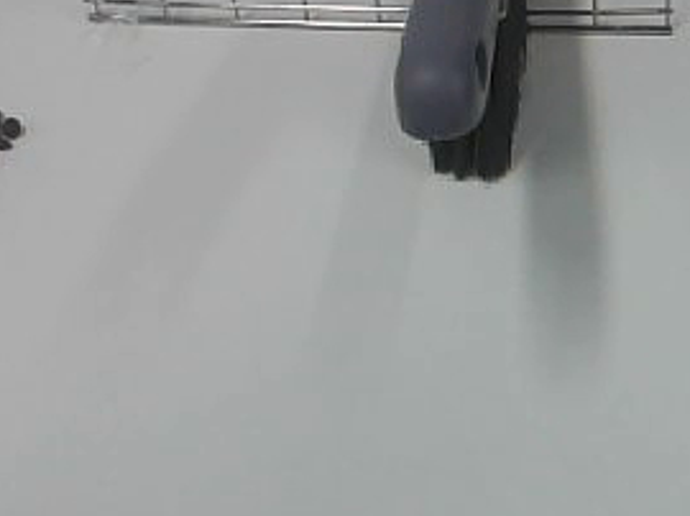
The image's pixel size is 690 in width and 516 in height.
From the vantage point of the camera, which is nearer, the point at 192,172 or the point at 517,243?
the point at 517,243

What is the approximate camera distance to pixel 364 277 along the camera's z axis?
528 mm

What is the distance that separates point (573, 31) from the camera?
2.091 feet

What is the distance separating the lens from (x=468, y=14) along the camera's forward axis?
1.418 ft

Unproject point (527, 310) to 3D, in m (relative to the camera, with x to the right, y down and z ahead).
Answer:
(0.072, 0.021, 0.502)

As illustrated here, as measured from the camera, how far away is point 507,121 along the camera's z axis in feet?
1.91

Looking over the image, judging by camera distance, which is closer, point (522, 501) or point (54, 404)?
point (522, 501)

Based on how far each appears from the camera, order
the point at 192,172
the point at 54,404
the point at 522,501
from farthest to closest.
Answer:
the point at 192,172 → the point at 54,404 → the point at 522,501

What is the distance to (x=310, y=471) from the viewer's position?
0.46 meters

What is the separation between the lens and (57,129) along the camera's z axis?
24.66 inches

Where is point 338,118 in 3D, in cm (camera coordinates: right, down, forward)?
(-0.2, -6.5, 60.9)

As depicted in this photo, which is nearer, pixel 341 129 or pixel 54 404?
pixel 54 404

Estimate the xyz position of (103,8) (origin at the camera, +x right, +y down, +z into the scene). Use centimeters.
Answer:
(-12.2, -12.8, 69.7)

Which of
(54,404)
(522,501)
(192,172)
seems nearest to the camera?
(522,501)

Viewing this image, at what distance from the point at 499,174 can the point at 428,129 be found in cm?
16.6

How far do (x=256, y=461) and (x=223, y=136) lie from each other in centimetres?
19.4

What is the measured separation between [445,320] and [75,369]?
143mm

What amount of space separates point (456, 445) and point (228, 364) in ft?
0.32

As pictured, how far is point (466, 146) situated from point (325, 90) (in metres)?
0.09

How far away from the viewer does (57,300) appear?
0.54 metres

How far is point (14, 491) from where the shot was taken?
470 millimetres

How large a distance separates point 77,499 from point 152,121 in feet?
0.71

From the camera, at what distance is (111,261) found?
21.84 inches
